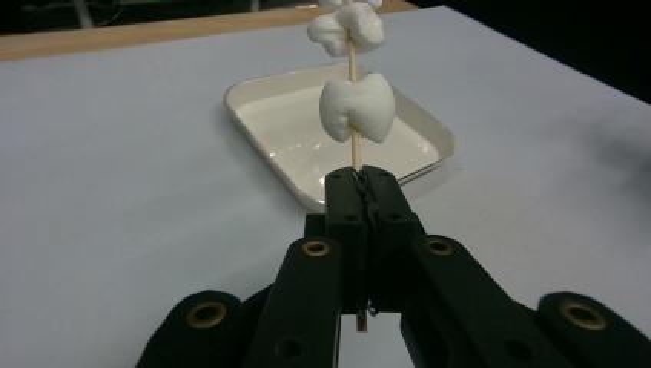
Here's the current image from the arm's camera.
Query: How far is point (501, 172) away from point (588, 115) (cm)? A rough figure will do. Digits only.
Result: 19
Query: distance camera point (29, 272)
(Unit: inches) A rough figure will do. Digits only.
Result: 7
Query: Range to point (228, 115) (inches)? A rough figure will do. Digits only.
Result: 11
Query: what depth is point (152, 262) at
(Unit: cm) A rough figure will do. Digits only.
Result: 18
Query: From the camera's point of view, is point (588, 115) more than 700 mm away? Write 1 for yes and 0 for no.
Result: 0
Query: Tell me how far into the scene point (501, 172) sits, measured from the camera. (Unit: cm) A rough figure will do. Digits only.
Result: 28
